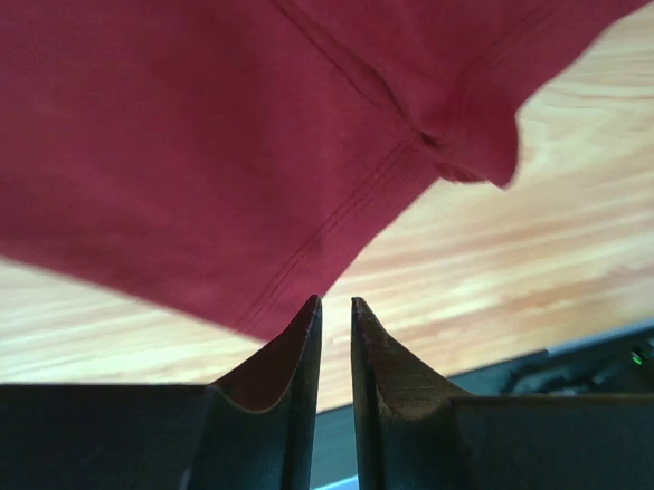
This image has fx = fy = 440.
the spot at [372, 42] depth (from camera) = 4.7 inches
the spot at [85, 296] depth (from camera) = 6.2 inches
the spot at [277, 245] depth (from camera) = 6.5 inches
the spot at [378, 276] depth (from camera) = 7.8 inches
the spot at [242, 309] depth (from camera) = 7.2 inches
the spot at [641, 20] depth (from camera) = 5.7 inches
